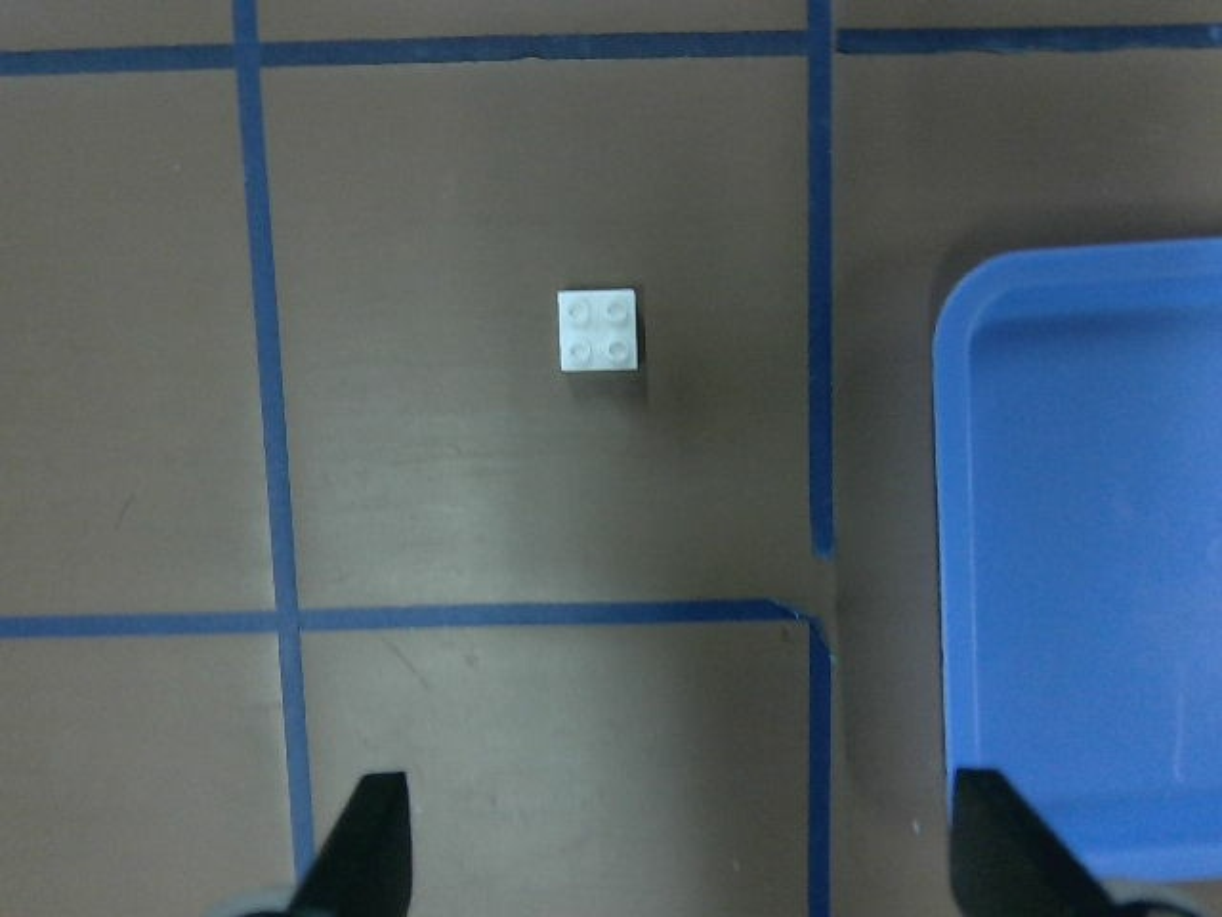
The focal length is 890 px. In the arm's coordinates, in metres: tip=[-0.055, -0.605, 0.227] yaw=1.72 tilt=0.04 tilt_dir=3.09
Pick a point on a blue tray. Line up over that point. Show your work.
Blue tray: pixel (1075, 354)
Spot straight below the gripper: (643, 550)
Gap right in the image: about 0.189 m
Gap up in the image: about 0.085 m
Image right, in the arm's axes = (cos(yaw), sin(yaw)) = (cos(1.72), sin(1.72)) = (-0.149, 0.989)
Image up, in the arm's axes = (-sin(yaw), cos(yaw)) = (-0.989, -0.149)
Move = gap right * image right + gap up * image up = 0.189 * (-0.149, 0.989) + 0.085 * (-0.989, -0.149) = (-0.112, 0.174) m
Goal = tip + move = (-0.055, -0.605) + (-0.112, 0.174) = (-0.167, -0.431) m
Distance to move = sqrt((-0.112)^2 + 0.174^2) = 0.207 m
Lined up before moving (within 0.02 m)? 0.207 >= 0.02, so no
